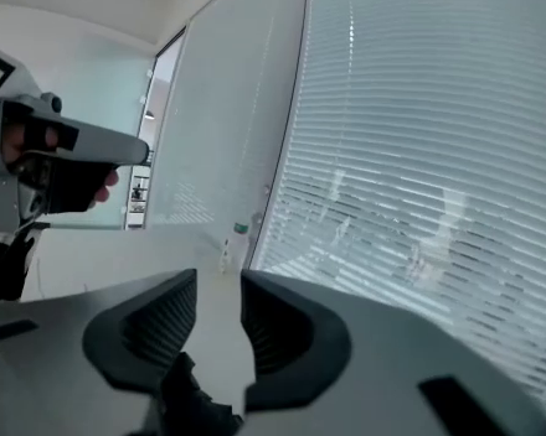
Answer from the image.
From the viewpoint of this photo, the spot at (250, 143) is 65.1cm away.
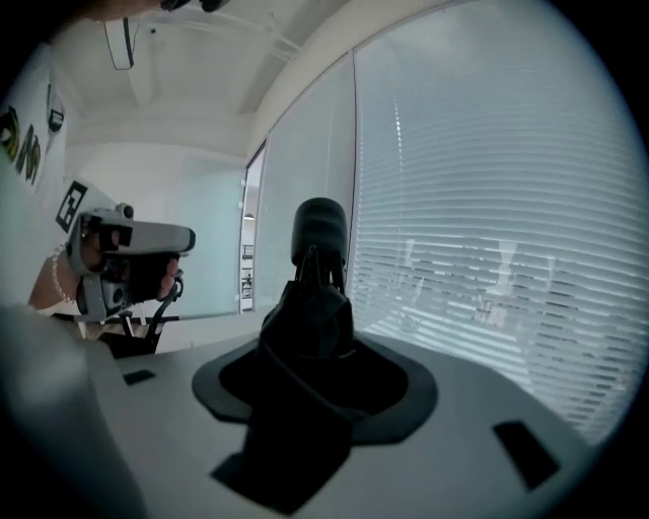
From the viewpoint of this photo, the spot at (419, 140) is 34.6cm away.
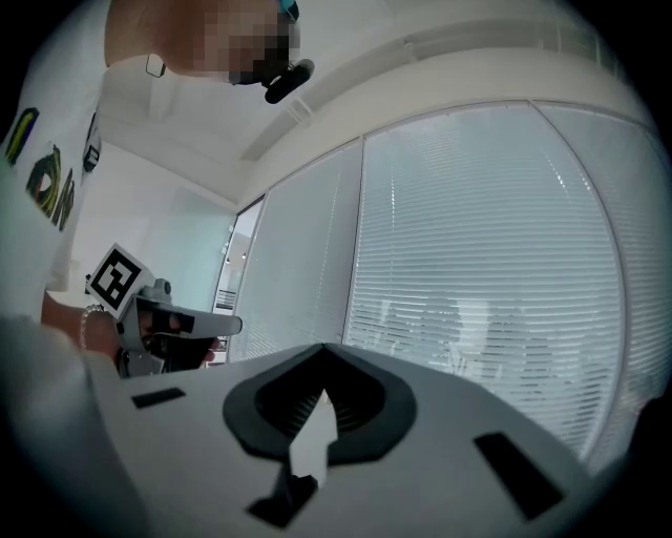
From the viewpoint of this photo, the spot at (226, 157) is 195.8cm away.
